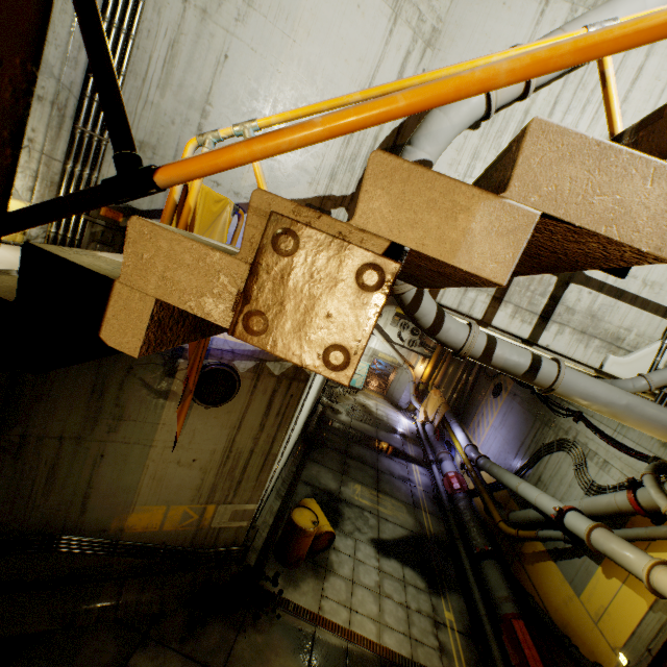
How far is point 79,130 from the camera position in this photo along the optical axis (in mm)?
3838

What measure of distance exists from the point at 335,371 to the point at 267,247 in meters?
0.46

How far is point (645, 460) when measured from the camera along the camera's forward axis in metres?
8.03

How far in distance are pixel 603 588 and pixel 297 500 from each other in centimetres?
802

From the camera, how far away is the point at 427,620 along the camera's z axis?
329 inches

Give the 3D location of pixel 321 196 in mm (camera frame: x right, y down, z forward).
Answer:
(-194, -2214, 5387)

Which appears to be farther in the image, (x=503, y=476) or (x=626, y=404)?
(x=503, y=476)

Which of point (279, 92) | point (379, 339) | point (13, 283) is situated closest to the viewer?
point (13, 283)

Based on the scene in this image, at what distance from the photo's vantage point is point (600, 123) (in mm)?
5242

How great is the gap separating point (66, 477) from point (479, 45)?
9.37m

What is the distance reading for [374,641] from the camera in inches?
288

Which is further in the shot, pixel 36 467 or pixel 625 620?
pixel 625 620

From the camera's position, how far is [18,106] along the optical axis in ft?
1.70

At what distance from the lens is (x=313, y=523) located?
8.29m

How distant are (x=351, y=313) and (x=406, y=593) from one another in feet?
35.0

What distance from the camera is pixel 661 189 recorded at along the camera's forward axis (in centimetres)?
96

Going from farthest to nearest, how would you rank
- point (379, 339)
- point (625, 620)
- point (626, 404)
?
point (379, 339)
point (625, 620)
point (626, 404)

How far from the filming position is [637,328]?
18.2 ft

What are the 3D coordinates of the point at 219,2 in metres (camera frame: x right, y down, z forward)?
(-1.39, -4.03, 4.07)

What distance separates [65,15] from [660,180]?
5.15m

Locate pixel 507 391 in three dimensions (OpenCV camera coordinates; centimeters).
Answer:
(825, 275, 1585)

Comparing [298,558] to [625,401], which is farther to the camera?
[298,558]

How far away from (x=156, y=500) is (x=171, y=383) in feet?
7.61
